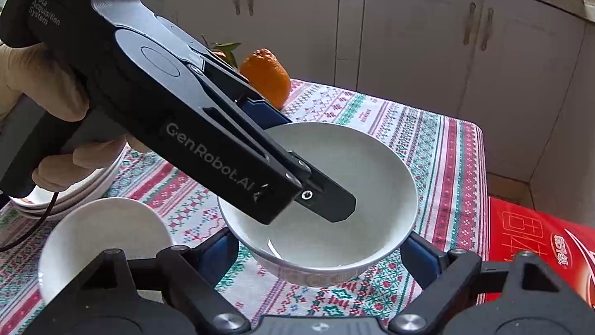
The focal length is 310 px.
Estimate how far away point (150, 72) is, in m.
0.08
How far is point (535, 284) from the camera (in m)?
0.07
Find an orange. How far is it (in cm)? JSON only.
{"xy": [266, 75], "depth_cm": 41.9}
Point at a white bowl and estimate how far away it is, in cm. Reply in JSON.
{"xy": [375, 196], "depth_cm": 17.5}
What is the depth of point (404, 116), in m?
0.47
